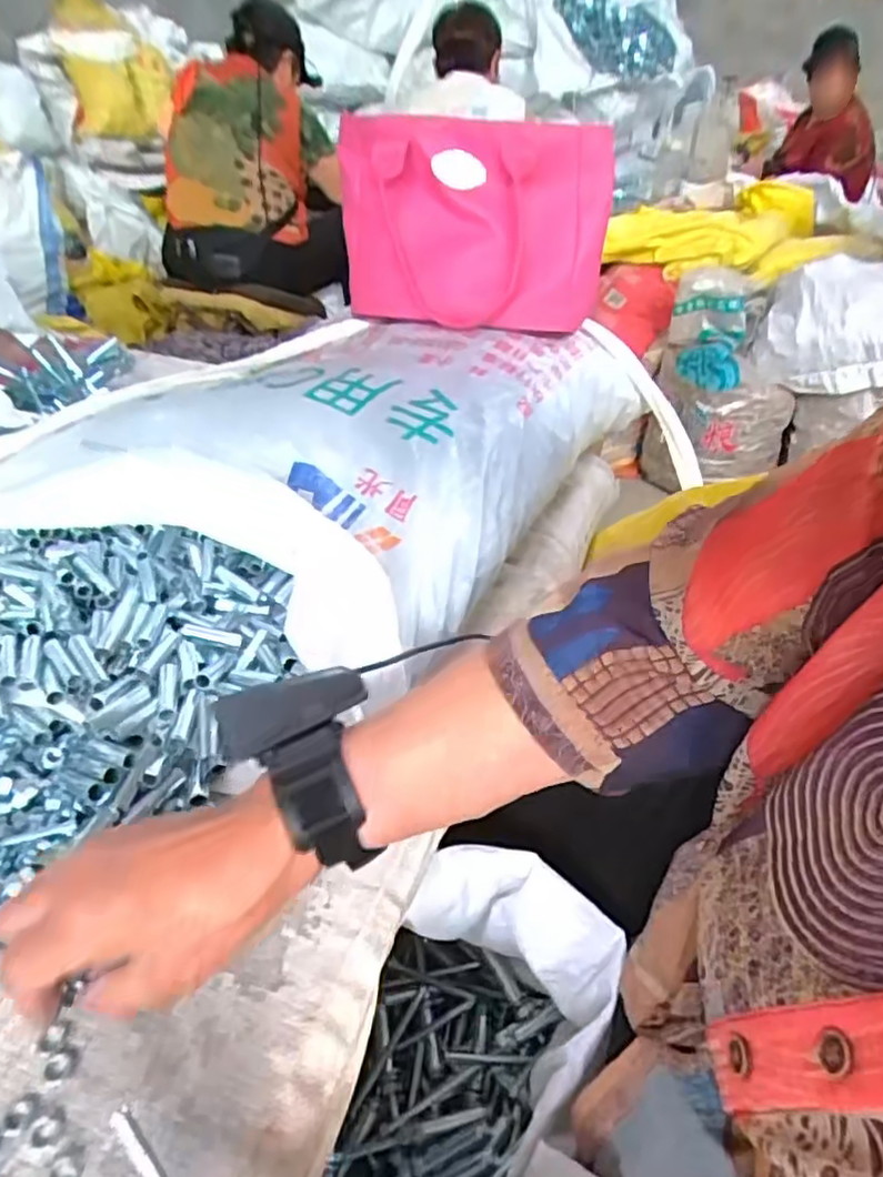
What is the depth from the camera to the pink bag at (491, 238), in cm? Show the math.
Edges: (341, 209), (612, 209)
Actual size across the line of sight ≈ 26.6 cm
Apparent size = 612 − 341 = 271 px
Focal length ≈ 710 px
Distance from the camera = focal length × actual size / apparent size = 710 × 26.6 / 271 = 69.7 cm
